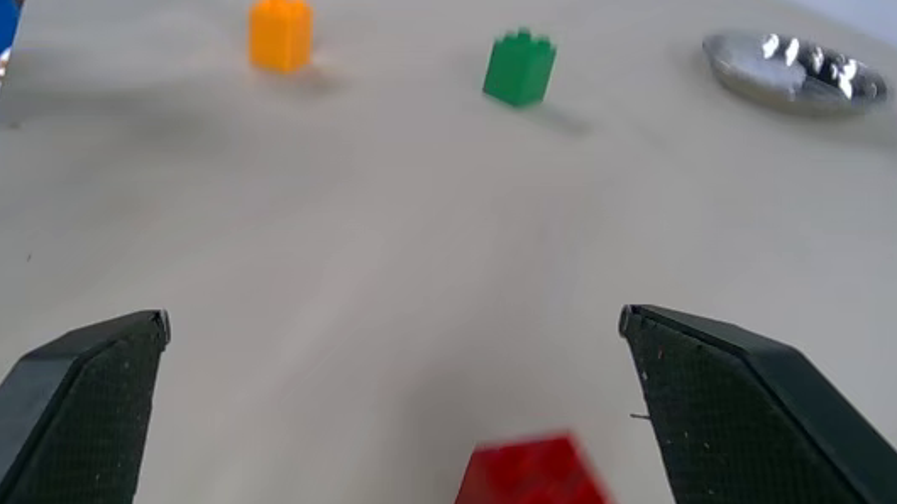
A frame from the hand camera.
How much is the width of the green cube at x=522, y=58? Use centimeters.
4.1

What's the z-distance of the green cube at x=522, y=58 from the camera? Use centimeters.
43.1

